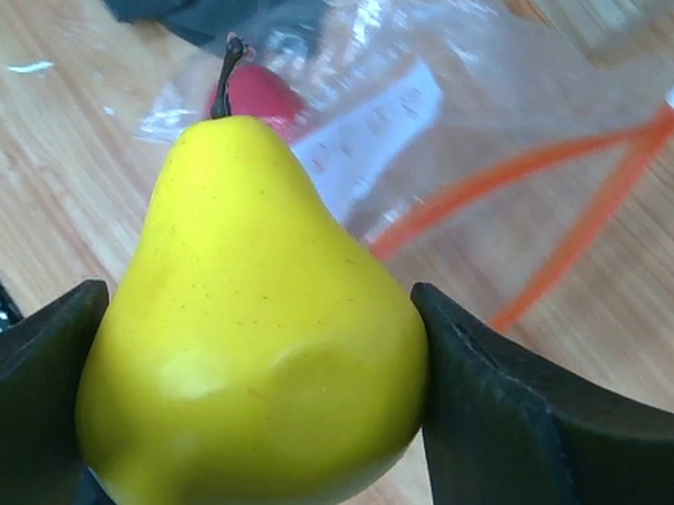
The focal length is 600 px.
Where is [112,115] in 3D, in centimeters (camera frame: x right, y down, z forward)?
(-15.4, -9.4, 39.5)

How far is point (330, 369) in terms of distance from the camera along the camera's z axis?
0.339 feet

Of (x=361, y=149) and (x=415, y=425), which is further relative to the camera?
(x=361, y=149)

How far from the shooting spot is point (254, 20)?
376 mm

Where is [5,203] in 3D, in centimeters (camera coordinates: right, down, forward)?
(-23.6, -3.5, 40.4)

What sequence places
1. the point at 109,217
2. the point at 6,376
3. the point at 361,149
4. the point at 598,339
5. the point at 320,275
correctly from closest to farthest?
the point at 6,376 → the point at 320,275 → the point at 361,149 → the point at 598,339 → the point at 109,217

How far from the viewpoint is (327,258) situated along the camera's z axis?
11.4cm

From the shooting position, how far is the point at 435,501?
126 mm

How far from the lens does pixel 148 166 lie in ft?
1.286

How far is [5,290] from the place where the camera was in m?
0.406

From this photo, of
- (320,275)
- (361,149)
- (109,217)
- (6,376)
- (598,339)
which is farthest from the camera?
(109,217)

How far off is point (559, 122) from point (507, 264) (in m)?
0.090

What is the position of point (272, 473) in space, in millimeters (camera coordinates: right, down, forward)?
(-11, 37, 101)

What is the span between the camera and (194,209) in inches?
4.64

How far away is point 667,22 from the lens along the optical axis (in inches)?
14.00

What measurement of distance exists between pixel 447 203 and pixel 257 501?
0.495 feet

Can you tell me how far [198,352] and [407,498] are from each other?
30.7 centimetres

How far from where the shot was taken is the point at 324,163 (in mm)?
258

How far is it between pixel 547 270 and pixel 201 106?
23.9 cm

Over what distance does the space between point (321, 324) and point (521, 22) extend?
12.71 inches

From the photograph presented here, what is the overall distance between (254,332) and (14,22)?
416 millimetres

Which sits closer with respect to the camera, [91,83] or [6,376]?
[6,376]

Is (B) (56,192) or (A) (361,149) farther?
(B) (56,192)
